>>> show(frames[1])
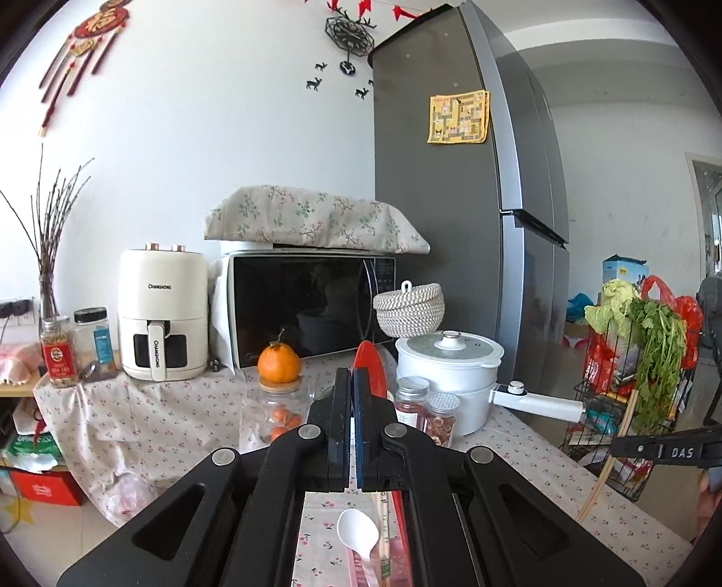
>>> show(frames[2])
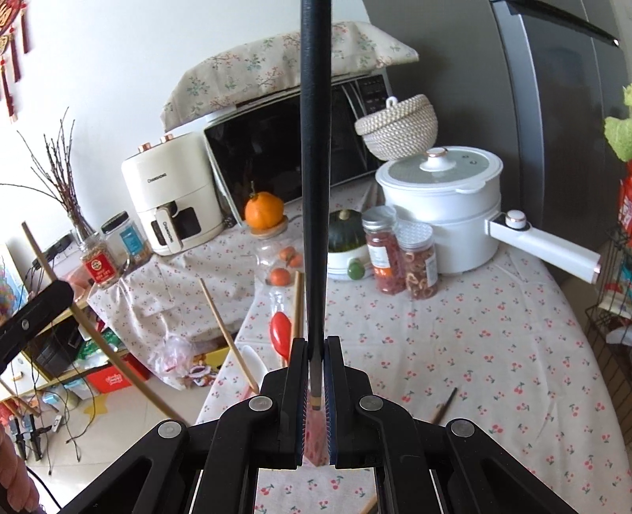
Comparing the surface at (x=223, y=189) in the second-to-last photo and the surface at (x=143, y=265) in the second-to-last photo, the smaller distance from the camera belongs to the surface at (x=143, y=265) in the second-to-last photo.
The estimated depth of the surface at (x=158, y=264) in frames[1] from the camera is 0.475 m.
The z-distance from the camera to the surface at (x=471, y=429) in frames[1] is 0.495 m.
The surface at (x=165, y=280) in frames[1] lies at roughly 0.487 m from the camera.
